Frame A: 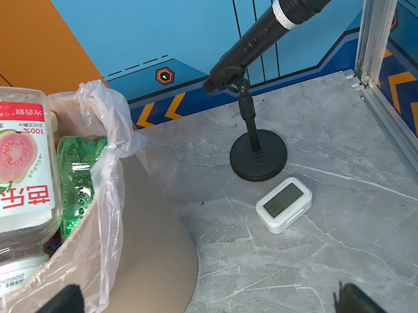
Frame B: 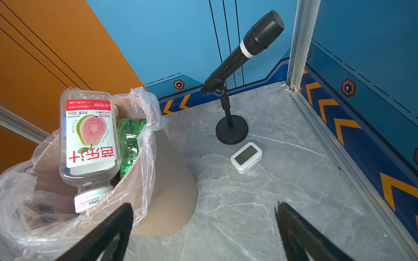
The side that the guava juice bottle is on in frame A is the left.
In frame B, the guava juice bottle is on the left.
